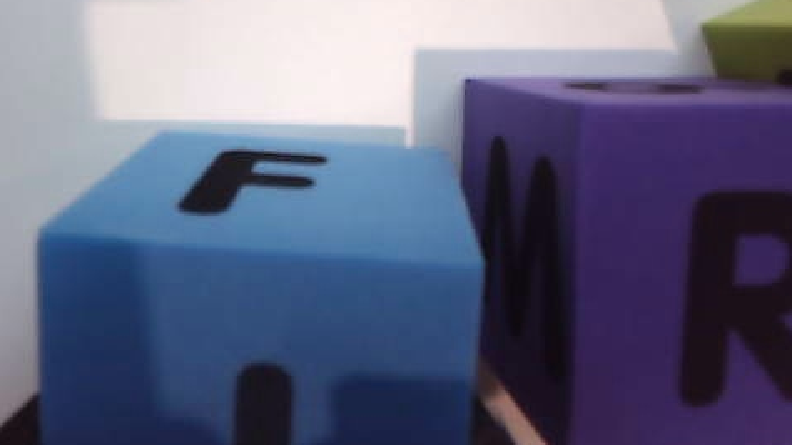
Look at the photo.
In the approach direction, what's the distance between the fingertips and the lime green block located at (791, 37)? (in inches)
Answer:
About 2.0in, forward only.
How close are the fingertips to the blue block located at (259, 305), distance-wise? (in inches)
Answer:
That's about 0.8in.
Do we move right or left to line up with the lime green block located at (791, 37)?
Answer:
From what I can see, right.
